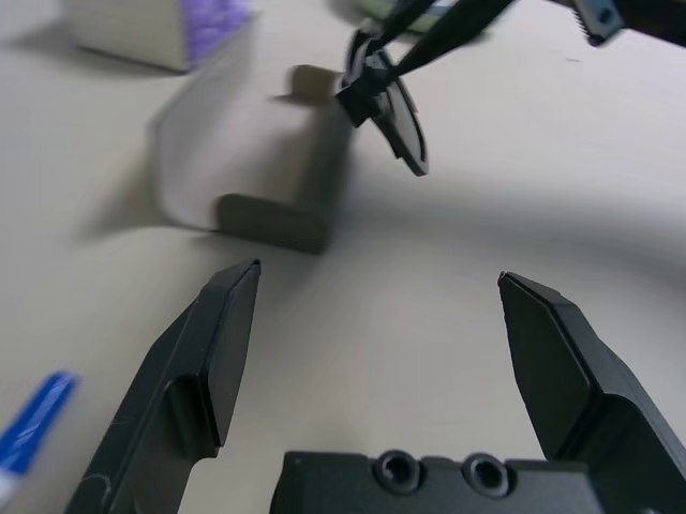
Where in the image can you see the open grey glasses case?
[267, 170]

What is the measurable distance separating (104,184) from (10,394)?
12.2 centimetres

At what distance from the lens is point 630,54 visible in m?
0.522

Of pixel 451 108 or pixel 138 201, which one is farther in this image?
pixel 451 108

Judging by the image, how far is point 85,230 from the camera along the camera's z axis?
0.688 feet

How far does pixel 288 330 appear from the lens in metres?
0.189

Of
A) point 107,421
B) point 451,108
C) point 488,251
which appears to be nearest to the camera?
point 107,421

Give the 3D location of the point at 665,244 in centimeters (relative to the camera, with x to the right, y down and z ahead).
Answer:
(21.5, -1.0, 27.6)

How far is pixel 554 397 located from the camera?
91 millimetres

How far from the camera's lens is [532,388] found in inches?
4.01

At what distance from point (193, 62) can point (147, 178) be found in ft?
0.439

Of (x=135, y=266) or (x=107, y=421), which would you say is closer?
(x=107, y=421)

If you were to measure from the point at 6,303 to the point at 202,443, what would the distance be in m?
0.146

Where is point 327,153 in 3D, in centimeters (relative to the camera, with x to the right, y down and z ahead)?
(-0.9, -6.4, 25.5)

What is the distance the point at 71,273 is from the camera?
0.192m

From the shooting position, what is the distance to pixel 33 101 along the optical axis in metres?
0.275

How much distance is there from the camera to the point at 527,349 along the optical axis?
0.106 meters

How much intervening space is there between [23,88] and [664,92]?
0.595m
